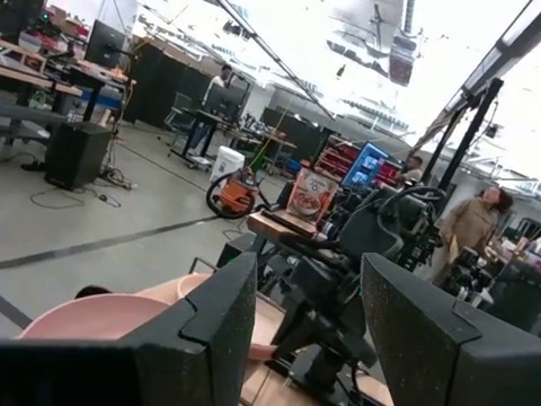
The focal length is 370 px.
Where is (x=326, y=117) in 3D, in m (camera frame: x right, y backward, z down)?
(0.810, -5.267, -1.230)

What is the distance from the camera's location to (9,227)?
2376 millimetres

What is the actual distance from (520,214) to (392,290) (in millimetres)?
5400

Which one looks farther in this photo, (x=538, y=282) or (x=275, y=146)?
(x=275, y=146)

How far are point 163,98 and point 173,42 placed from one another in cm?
82.6

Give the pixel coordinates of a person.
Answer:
(478,220)

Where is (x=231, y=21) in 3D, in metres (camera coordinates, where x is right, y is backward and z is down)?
(-0.564, -5.339, -2.641)

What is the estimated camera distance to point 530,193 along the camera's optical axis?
458.5 centimetres

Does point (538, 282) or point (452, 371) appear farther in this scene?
point (538, 282)

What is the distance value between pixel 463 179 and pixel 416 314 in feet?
17.955

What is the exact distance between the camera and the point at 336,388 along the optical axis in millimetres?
718

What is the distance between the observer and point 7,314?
1.693 m

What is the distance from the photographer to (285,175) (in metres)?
5.364

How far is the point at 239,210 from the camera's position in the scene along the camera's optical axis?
14.753 feet

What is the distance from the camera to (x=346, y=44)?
5.138 metres

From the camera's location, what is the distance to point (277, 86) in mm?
5388

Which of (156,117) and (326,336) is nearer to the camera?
(326,336)

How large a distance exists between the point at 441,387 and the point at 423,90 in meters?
5.509
